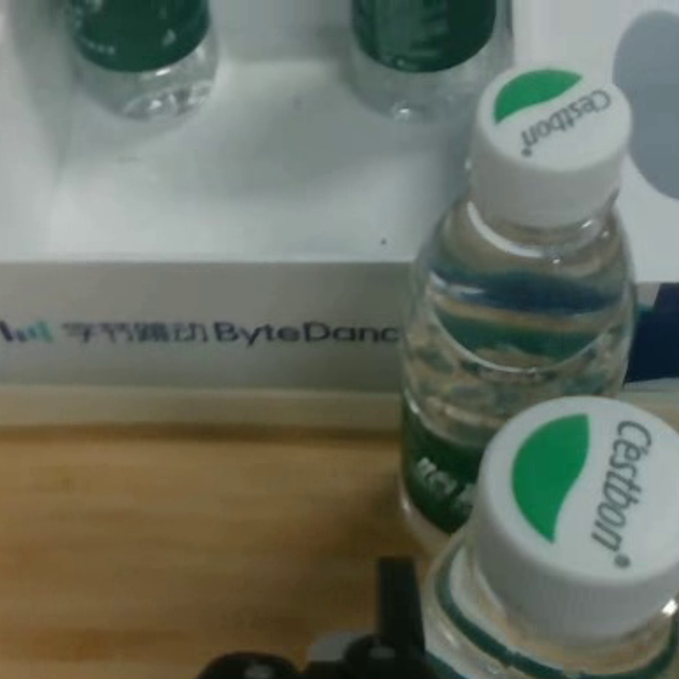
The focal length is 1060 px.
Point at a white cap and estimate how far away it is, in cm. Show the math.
Location: (551, 135)
Edges: (536, 227), (563, 70)
Apparent span = sqrt((563 - 536)**2 + (227 - 70)**2) = 159 px
Actual span ~ 3.3 cm
Distance from the camera = focal length * actual span / apparent span = 1060 * 3.3 / 159 = 22.0 cm
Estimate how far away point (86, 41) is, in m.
0.438
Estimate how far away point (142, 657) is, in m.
0.358
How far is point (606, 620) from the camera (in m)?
0.146
